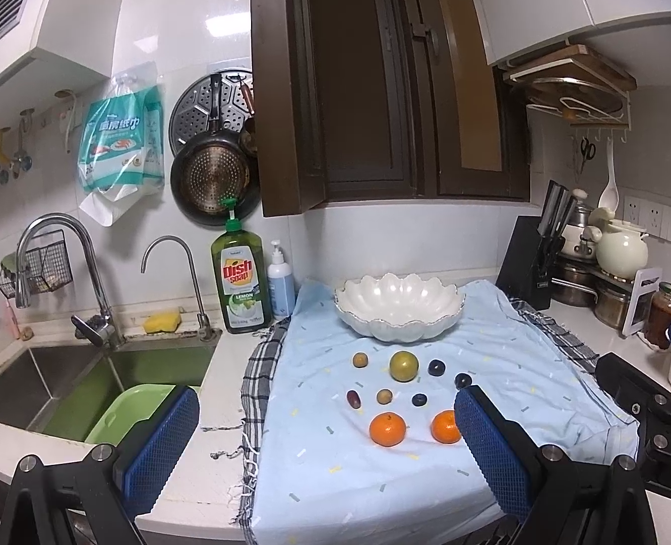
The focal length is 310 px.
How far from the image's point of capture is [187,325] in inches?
28.40

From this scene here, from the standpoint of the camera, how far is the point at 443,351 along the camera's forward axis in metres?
0.545

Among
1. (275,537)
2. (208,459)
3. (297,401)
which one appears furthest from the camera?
(297,401)

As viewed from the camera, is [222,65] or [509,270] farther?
[509,270]

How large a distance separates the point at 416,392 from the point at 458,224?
0.513m

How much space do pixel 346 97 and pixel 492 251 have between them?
24.14 inches

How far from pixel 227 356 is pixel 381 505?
0.428 m

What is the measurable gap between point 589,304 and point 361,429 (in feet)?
2.474

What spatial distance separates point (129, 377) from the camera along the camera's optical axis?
65.8 centimetres

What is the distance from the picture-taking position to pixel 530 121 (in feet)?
2.534

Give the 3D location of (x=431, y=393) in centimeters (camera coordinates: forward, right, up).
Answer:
(43.8, 15.1, -18.4)

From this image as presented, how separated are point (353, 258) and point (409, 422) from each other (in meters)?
0.468

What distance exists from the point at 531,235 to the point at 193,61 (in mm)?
919

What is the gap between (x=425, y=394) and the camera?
1.438ft

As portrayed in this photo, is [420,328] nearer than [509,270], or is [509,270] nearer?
[420,328]

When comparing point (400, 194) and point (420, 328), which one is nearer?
point (420, 328)

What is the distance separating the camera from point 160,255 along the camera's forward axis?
2.317ft

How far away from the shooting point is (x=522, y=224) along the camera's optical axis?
675mm

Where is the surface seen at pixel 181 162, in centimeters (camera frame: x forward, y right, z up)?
(61.2, -34.4, 25.7)

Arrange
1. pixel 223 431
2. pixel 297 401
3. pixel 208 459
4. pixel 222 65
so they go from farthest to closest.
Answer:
1. pixel 222 65
2. pixel 297 401
3. pixel 223 431
4. pixel 208 459

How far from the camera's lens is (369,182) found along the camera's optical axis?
876 millimetres

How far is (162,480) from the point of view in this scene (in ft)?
0.221

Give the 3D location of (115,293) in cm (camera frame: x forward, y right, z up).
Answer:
(71.1, -61.7, -4.5)
